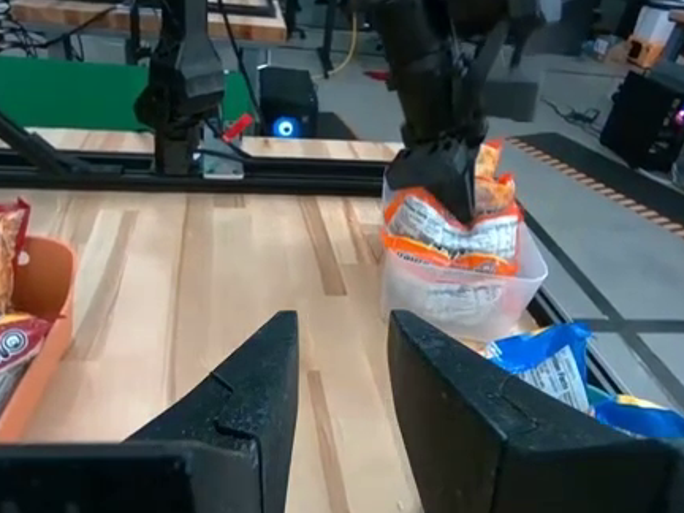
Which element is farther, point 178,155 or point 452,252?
point 178,155

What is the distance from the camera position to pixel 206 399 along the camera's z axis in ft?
0.220

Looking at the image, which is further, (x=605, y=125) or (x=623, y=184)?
(x=605, y=125)

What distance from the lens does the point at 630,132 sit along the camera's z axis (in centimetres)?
326.6

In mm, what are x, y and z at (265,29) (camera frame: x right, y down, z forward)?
(-223, -656, 1464)

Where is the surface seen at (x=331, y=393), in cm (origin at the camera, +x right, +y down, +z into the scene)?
(-0.9, 10.8, 40.8)

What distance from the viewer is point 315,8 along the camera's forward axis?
4171 mm

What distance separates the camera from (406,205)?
45.5 centimetres

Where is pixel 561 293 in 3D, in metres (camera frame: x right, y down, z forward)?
(0.822, 0.140, 2.006)

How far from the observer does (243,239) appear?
562 millimetres

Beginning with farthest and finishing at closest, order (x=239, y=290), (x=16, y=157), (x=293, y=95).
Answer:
(x=293, y=95), (x=16, y=157), (x=239, y=290)

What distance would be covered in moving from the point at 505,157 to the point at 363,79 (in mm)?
1437

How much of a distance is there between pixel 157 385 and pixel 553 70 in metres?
5.183

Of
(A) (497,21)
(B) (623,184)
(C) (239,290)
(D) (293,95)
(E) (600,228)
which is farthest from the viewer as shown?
(B) (623,184)

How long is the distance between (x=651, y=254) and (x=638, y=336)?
0.672m

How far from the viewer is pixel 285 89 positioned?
2.058 meters

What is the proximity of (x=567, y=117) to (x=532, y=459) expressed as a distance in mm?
4224

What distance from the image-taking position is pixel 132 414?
362 millimetres

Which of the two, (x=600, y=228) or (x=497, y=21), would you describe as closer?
(x=497, y=21)

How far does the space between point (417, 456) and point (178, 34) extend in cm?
55.6

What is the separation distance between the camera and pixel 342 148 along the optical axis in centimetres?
78.8

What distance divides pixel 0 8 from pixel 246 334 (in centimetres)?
154.7

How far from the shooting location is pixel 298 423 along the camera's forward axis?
1.245ft
